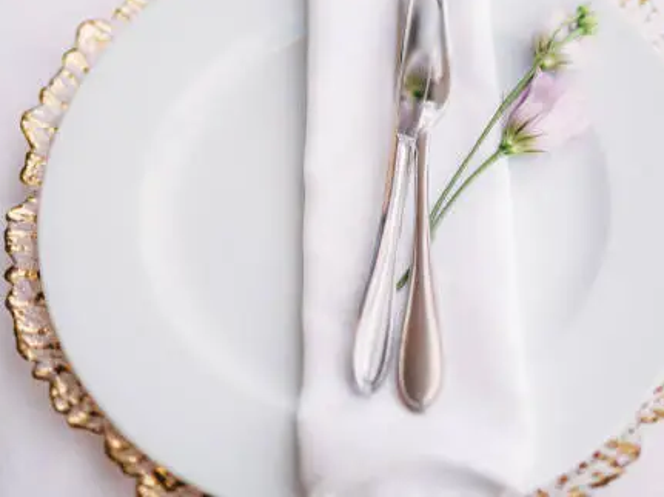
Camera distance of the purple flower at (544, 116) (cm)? It's about 43.9 centimetres away.
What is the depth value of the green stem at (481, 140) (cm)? Somewhere near 43.4 centimetres.
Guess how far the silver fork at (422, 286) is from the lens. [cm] It's 40.1 centimetres away.
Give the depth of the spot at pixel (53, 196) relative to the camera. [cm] It's roughly 42.2 centimetres from the lens.
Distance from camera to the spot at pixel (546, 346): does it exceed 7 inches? yes
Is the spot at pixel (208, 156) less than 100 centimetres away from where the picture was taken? yes
